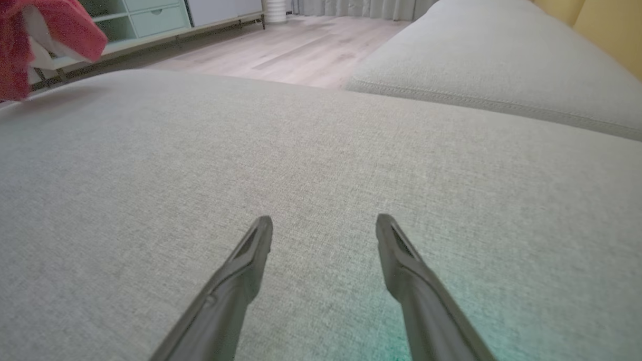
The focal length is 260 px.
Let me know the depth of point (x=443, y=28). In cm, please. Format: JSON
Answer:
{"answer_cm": 71.5}
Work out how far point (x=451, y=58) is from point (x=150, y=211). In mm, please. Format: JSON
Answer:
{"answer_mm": 549}
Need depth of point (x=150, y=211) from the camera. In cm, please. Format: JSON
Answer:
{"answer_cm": 15.9}
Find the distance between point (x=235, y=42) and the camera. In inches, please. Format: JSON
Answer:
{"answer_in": 94.9}
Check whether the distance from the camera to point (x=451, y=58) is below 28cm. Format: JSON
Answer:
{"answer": false}
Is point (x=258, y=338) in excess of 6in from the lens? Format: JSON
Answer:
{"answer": false}
